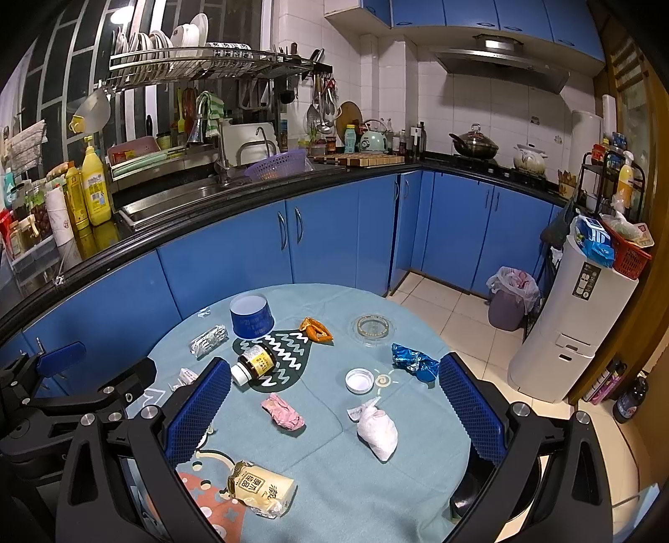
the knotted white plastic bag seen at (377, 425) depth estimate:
10 inches.
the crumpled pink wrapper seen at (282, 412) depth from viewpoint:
11 inches.
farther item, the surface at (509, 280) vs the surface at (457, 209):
The surface at (457, 209).
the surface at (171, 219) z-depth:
18 inches.
